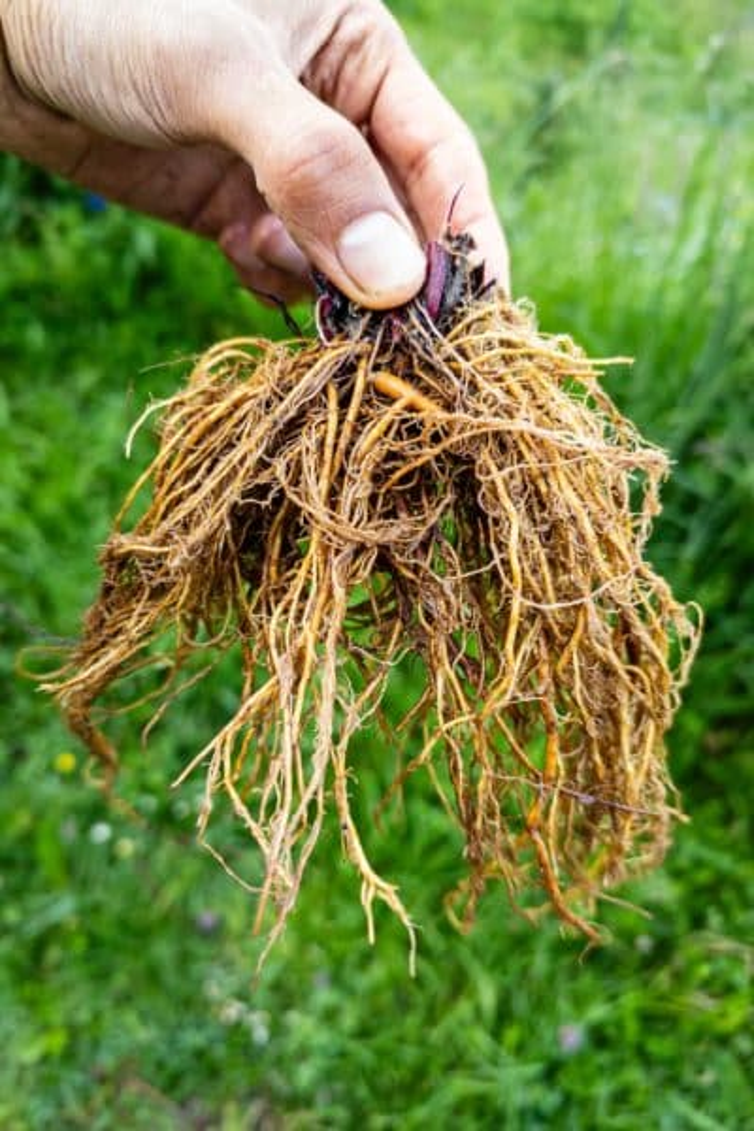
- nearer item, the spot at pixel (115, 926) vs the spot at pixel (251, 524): The spot at pixel (251, 524).
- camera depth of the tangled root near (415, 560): 15 inches.
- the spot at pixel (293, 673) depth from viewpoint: 14 inches.
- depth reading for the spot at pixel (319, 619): 14 inches.
